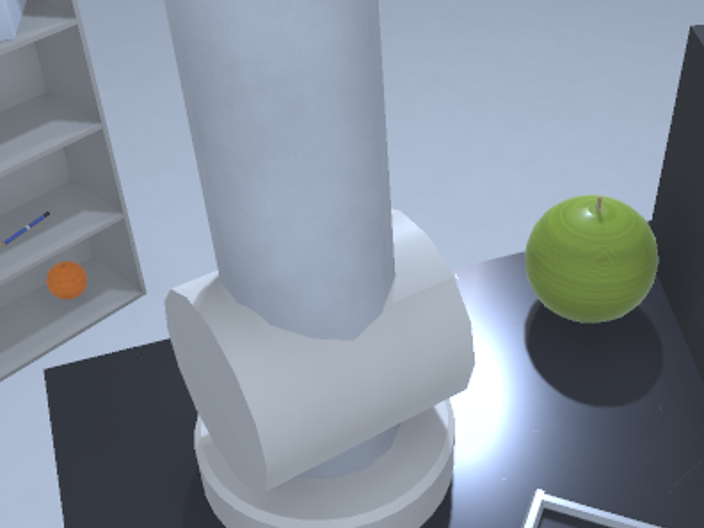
1. How much distance separates the camera from the spot at <70, 464>, in centimeters? Roughly is fine.
57
2. camera to the spot at <333, 212> distance pls
Use centimeters. Roughly is fine.
41
3. The spot at <333, 212> from the hex key at <591, 516>, distance, in centimeters? Roughly is fine.
23
4. I want to know how far the hex key at <591, 516> is from the camera. Use centimeters. Roughly is fine.
52
5. which is deeper the spot at <148, 164> or the spot at <621, 408>
spot at <148, 164>
6. does the spot at <232, 367> sit further than 30 centimeters away from the lens
Yes.
7. Determine whether the spot at <434, 354> is located at a distance greater than 120 centimeters from the camera.
No.
